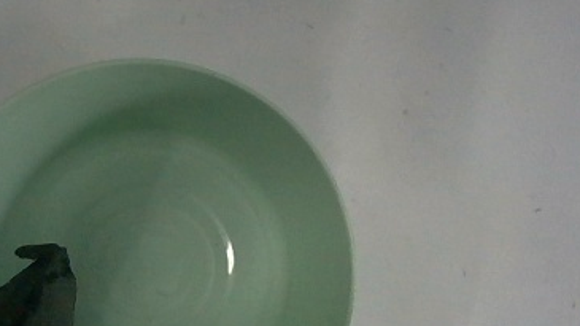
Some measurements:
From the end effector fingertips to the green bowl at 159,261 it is 12cm.
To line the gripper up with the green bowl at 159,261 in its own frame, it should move 5cm to the left and 7cm down.
